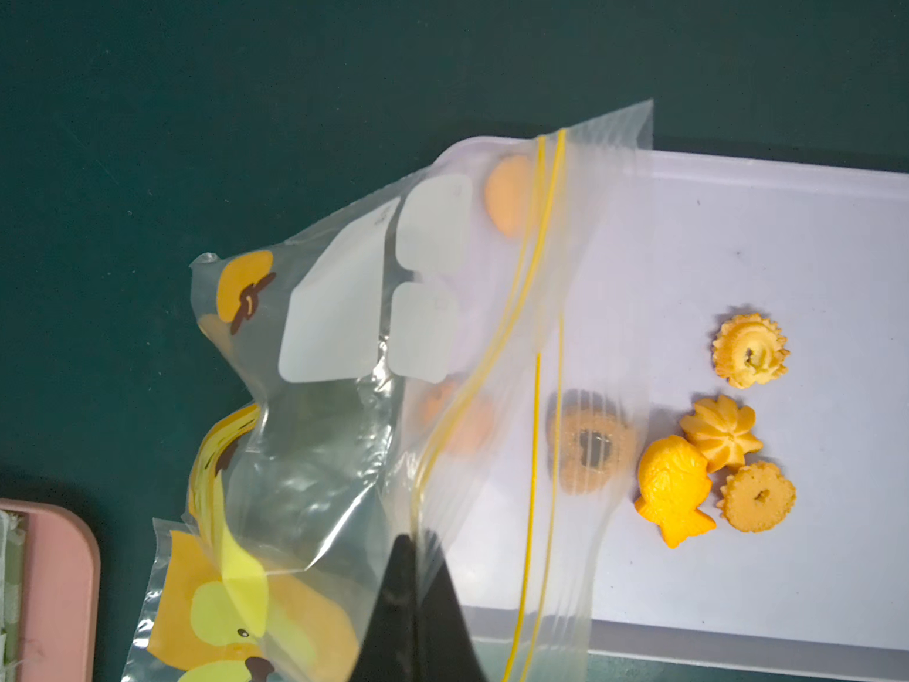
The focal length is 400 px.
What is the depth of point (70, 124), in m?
0.23
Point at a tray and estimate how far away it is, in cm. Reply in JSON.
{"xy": [847, 594], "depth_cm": 23.2}
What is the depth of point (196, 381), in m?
0.24
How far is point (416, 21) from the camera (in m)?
0.22
